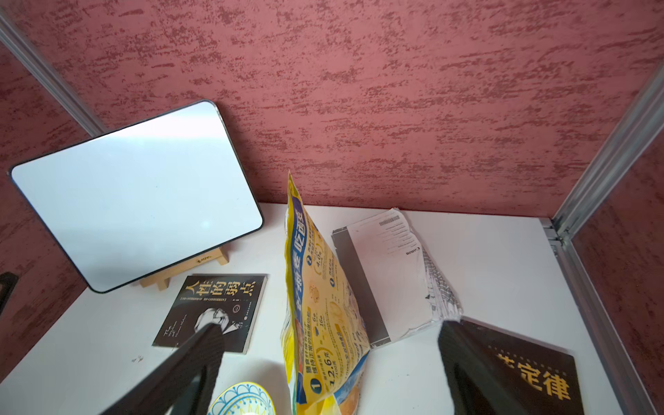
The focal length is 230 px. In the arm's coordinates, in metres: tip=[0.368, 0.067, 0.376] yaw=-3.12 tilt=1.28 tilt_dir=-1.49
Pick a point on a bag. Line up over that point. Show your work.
Bag: at (323, 305)
Going straight down, the gripper lands: below the image
Offset right in the image ≈ -0.044 m
Offset up in the image ≈ 0.098 m
Image right, in the arm's axes = (cos(yaw), sin(yaw)) = (cos(-3.12), sin(-3.12)) = (-1.000, -0.022)
Image up, in the arm's axes = (-sin(yaw), cos(yaw)) = (0.022, -1.000)
Move = offset right * image right + offset up * image up = -0.044 * (-1.000, -0.022) + 0.098 * (0.022, -1.000) = (0.046, -0.097) m
Target = tip + move = (0.368, 0.067) + (0.046, -0.097) = (0.414, -0.030) m
Distance to move = sqrt(0.046^2 + (-0.097)^2) = 0.107 m
Lined up to begin with (within 0.02 m)? 0.107 >= 0.02, so no
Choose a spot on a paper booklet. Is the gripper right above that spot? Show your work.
Paper booklet: at (395, 269)
Going straight down, the gripper lands: below the image
Offset right in the image ≈ 0.072 m
Offset up in the image ≈ 0.231 m
Image right, in the arm's axes = (cos(yaw), sin(yaw)) = (cos(-3.12), sin(-3.12)) = (-1.000, -0.022)
Image up, in the arm's axes = (-sin(yaw), cos(yaw)) = (0.022, -1.000)
Move = offset right * image right + offset up * image up = 0.072 * (-1.000, -0.022) + 0.231 * (0.022, -1.000) = (-0.067, -0.233) m
Target = tip + move = (0.368, 0.067) + (-0.067, -0.233) = (0.301, -0.166) m
Distance to move = sqrt((-0.067)^2 + (-0.233)^2) = 0.242 m
Lined up (within 0.02 m)? 0.242 >= 0.02, so no
